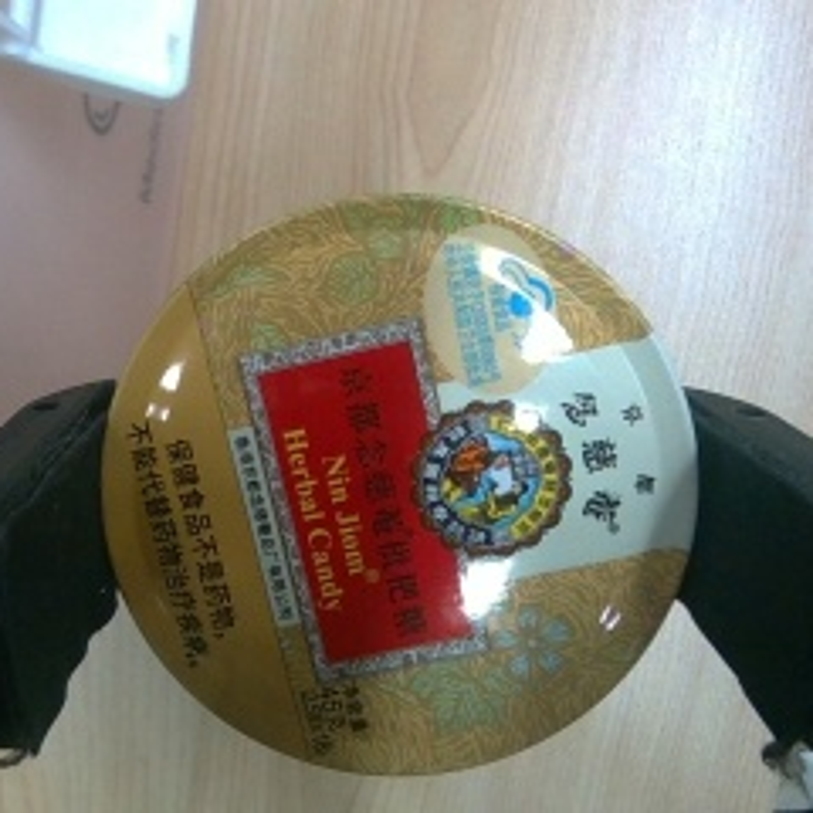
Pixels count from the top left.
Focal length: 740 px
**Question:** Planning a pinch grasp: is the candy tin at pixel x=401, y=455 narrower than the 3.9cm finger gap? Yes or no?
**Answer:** No

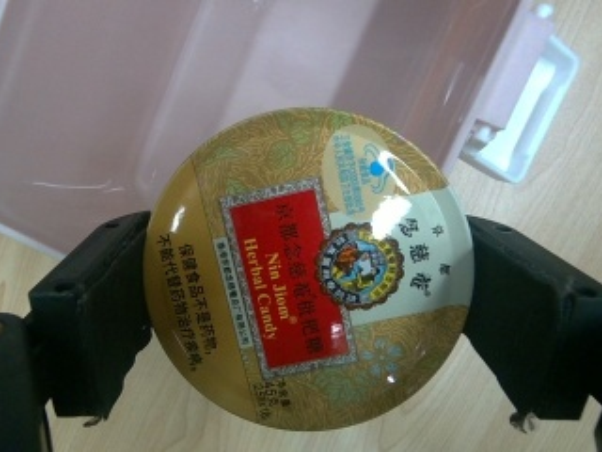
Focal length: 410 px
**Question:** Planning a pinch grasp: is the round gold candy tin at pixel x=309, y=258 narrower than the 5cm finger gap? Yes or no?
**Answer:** No

